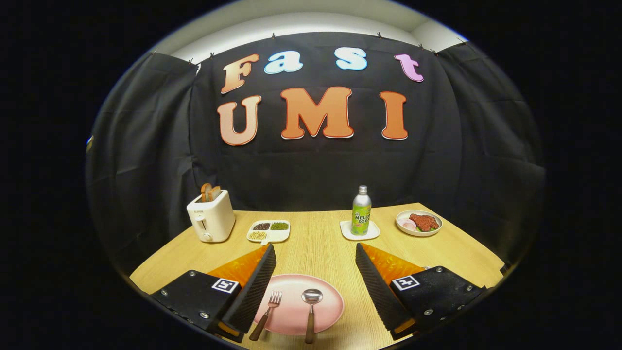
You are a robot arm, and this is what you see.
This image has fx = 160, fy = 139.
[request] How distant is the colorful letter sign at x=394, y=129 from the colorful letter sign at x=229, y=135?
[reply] Somewhere around 89.6 centimeters.
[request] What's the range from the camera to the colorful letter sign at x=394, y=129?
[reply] Looks like 70.9 centimeters.
